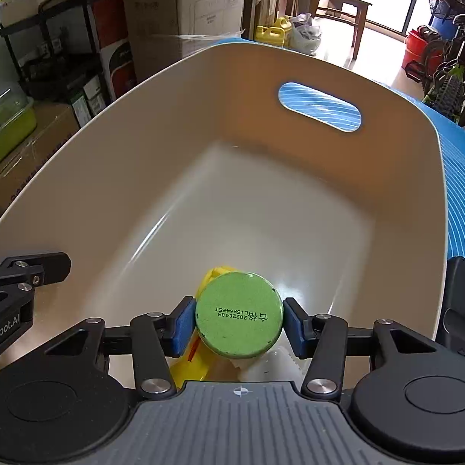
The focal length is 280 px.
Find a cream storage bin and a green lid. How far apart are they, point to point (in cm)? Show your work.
Cream storage bin: pixel (195, 173), depth: about 26.9 cm
Green lid: pixel (238, 307), depth: about 12.7 cm
Gap across the image: about 10.6 cm
Depth gap = 26.9 - 12.7 = 14.2 cm
Straight-line distance = sqrt(gap across the image^2 + depth gap^2) = sqrt(10.6^2 + 14.2^2) = 17.7 cm
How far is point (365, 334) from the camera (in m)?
0.09
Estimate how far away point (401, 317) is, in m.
0.13
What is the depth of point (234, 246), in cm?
24.0
